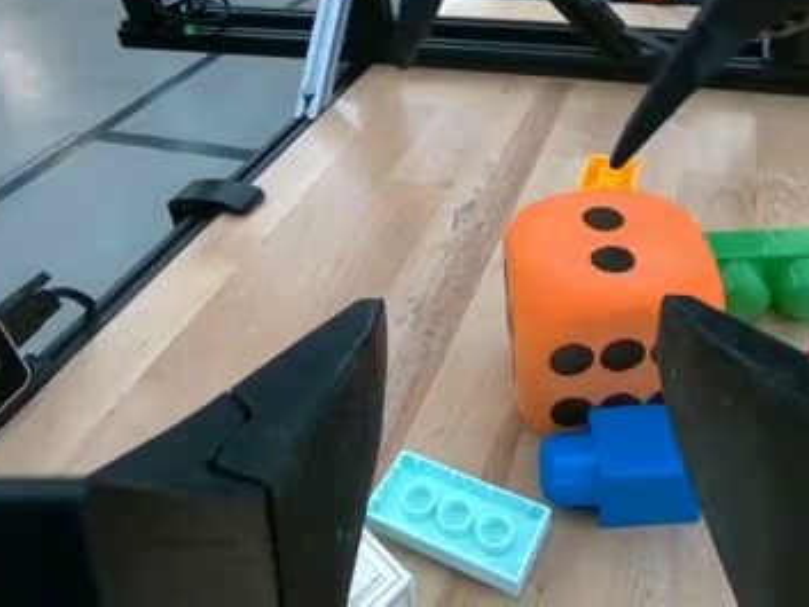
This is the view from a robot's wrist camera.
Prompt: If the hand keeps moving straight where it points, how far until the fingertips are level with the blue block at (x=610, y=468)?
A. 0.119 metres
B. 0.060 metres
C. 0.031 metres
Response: A. 0.119 metres

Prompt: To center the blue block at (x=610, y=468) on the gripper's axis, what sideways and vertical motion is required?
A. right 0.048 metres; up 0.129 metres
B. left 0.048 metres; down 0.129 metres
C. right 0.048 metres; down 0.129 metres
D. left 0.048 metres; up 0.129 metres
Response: C. right 0.048 metres; down 0.129 metres

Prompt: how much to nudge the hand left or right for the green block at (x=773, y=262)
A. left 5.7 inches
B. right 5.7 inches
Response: B. right 5.7 inches

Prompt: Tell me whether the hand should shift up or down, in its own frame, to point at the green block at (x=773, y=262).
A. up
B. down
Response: B. down

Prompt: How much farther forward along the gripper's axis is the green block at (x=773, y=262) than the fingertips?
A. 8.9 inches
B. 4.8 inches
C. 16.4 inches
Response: A. 8.9 inches

